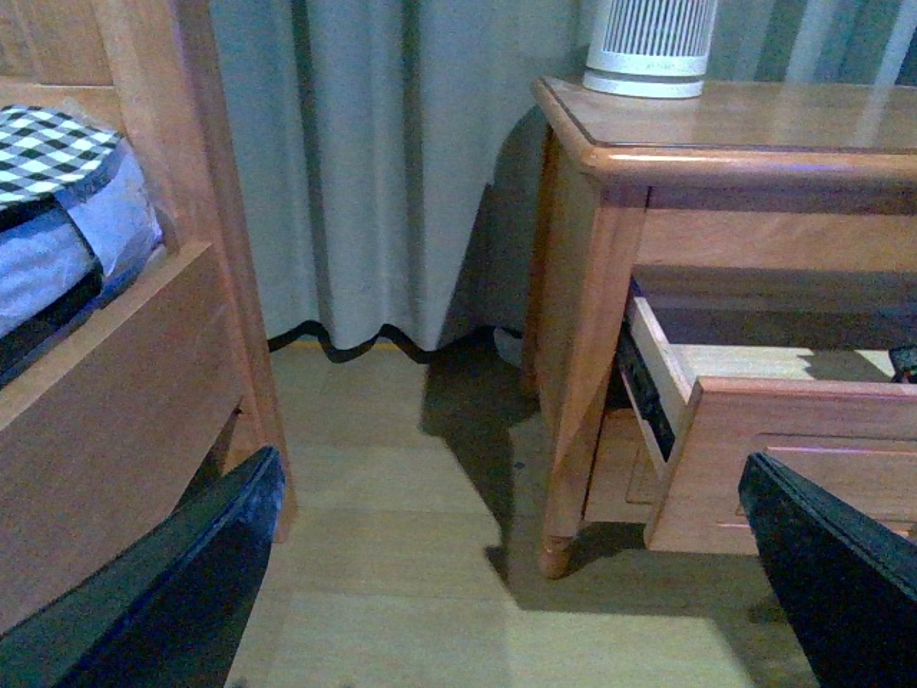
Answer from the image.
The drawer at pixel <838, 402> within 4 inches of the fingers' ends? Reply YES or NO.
NO
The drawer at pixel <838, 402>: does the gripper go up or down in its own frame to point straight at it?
down
